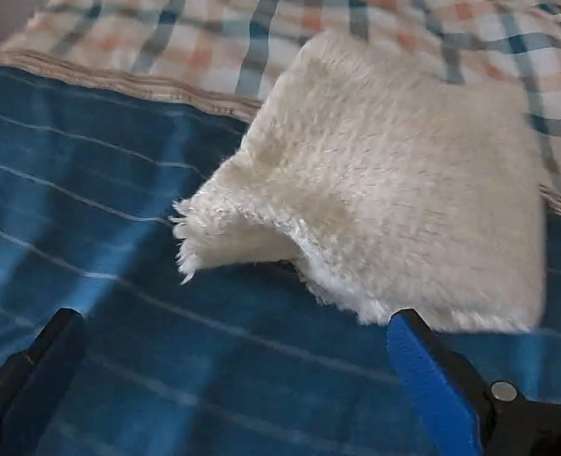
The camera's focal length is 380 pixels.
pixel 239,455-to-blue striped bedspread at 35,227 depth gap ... 52 millimetres
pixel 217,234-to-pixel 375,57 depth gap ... 49 millimetres
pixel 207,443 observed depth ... 229 millimetres
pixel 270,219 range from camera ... 245 millimetres
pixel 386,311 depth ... 272 millimetres
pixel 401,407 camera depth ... 263 millimetres
